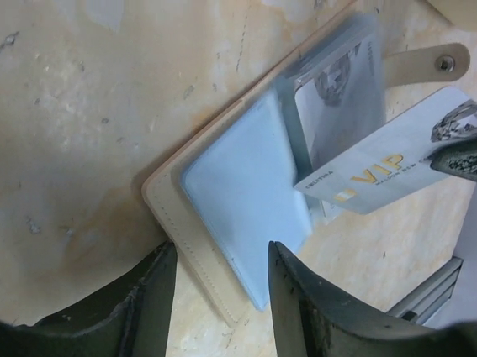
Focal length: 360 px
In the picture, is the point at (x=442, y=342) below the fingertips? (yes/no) yes
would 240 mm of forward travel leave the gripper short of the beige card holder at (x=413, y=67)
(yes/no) no
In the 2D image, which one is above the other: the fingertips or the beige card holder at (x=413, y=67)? the beige card holder at (x=413, y=67)
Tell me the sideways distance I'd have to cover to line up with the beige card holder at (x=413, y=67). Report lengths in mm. 111 mm to the right
